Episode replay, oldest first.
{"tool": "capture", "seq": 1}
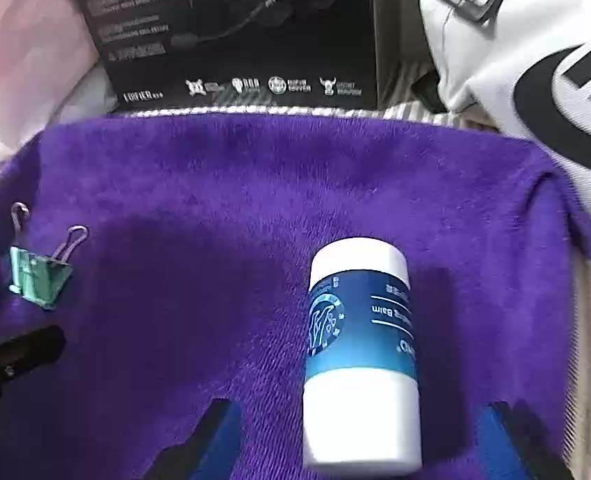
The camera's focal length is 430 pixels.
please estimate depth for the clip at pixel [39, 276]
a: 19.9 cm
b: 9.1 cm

a

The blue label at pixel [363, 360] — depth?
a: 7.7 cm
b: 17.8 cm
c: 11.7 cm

c

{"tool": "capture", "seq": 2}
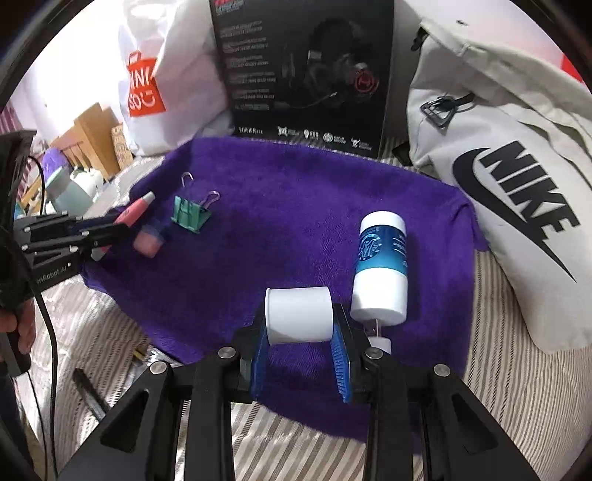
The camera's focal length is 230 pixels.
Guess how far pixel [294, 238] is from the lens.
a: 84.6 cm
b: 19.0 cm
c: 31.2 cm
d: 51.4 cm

b

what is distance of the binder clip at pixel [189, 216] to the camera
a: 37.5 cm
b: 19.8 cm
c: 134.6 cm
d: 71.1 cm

b

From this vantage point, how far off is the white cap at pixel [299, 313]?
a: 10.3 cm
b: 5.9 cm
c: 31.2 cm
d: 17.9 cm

a

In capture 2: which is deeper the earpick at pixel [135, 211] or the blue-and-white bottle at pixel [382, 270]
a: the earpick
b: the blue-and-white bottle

a

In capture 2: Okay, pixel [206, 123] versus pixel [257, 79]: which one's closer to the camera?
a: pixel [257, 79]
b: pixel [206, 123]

a

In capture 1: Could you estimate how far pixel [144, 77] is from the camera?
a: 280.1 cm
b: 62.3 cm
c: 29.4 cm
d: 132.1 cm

c

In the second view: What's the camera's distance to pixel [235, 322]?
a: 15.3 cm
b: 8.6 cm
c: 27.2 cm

a

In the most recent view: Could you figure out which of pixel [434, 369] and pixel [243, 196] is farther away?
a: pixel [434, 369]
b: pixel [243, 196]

b

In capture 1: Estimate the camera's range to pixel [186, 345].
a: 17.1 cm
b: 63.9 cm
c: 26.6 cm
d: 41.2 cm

a

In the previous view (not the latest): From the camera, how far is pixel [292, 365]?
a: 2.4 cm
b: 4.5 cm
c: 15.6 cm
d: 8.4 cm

c

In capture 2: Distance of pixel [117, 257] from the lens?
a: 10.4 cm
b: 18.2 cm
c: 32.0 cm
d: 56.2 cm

b

